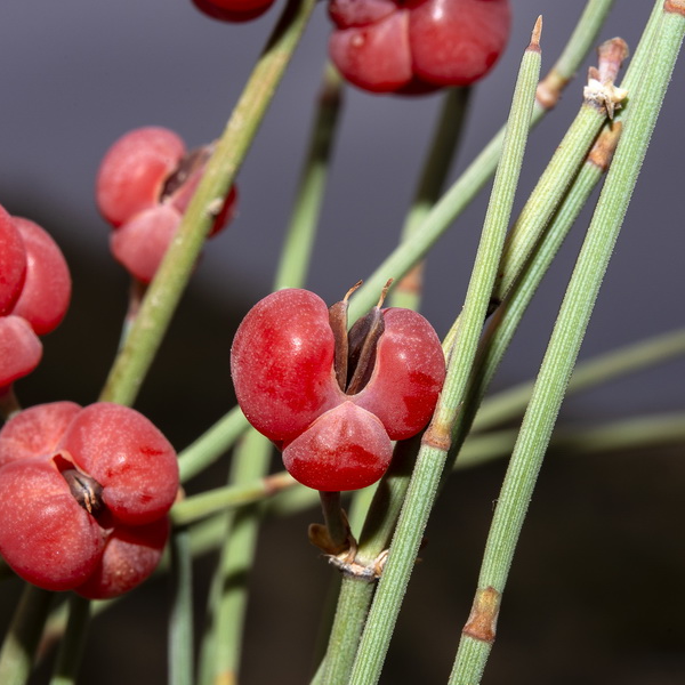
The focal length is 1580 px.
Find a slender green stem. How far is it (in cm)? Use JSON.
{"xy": [311, 185], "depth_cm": 7.8}
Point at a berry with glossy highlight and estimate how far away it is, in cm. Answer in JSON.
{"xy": [336, 385], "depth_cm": 5.2}
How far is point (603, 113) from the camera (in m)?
0.053
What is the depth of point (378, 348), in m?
0.052
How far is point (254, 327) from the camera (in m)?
0.052
